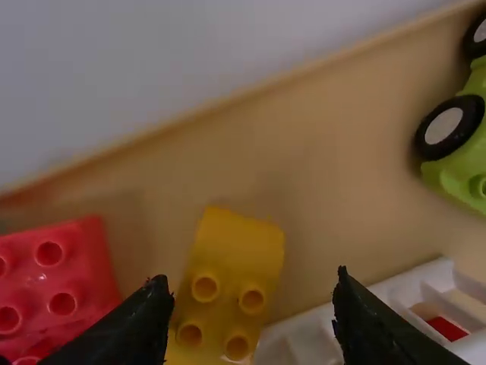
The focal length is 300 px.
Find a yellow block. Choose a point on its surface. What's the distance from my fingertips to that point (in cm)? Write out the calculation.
Where the fingertips would meet: pixel (251, 293), depth: about 9.5 cm
Yellow block: pixel (228, 259), depth: about 9.9 cm
Ahead = object depth - fingertip depth = 9.9 - 9.5 = 0.4 cm
Right of the fingertips: about -0.8 cm
Down from the fingertips: about -1.0 cm
Total distance = sqrt(ahead^2 + right^2 + down^2) = sqrt(0.4^2 + (-0.8)^2 + (-1.0)^2) = 1.3 cm
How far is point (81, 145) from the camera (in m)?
0.114
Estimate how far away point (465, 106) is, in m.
0.115
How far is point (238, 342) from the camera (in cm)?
9.7
